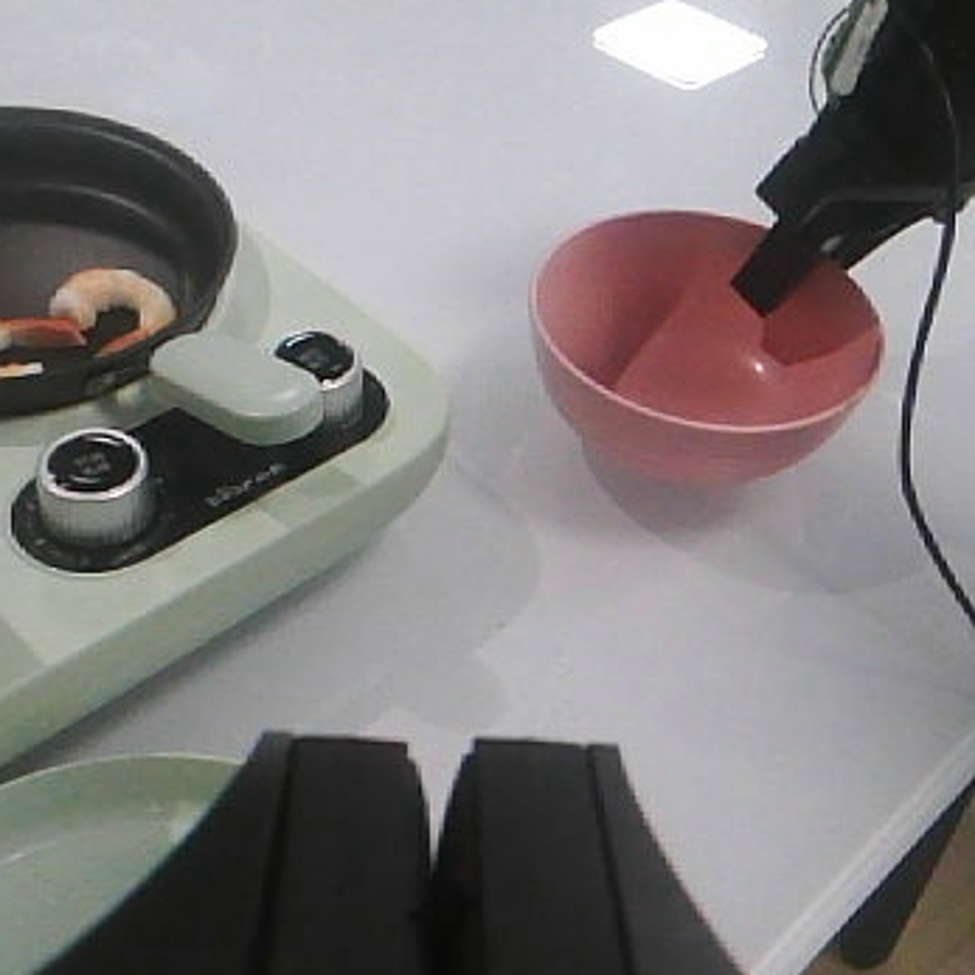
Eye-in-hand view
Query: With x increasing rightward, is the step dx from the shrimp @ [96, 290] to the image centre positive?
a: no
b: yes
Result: b: yes
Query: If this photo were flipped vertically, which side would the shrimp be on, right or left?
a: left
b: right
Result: a: left
